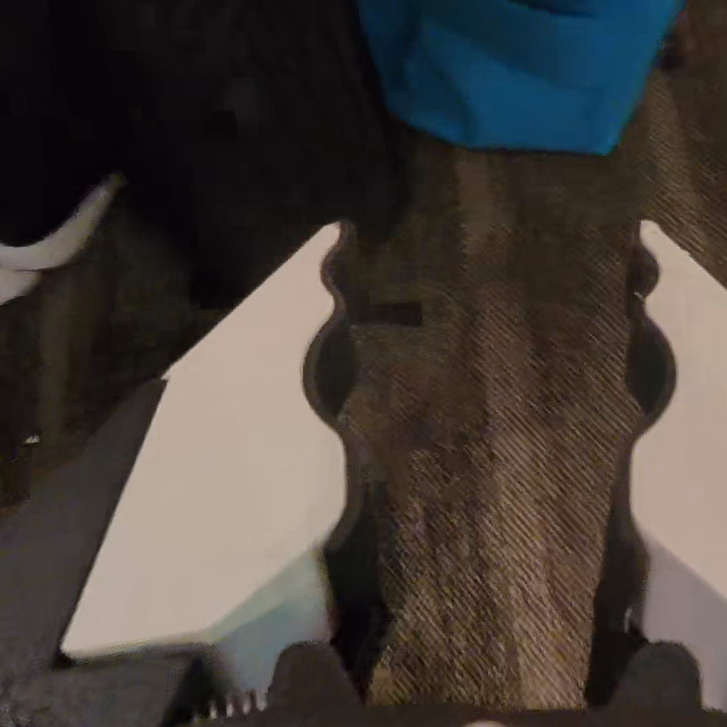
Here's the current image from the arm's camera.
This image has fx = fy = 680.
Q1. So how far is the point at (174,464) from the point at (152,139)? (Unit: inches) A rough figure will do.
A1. ~19 inches

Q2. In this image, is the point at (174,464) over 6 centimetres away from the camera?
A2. Yes.

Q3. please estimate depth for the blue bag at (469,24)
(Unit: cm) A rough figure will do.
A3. It's 57 centimetres away.

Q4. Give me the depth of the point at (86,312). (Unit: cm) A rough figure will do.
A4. Close to 92 centimetres.

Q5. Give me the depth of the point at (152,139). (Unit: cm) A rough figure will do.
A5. Depth: 51 centimetres.

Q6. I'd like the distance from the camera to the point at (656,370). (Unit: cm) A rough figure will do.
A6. Close to 9 centimetres.

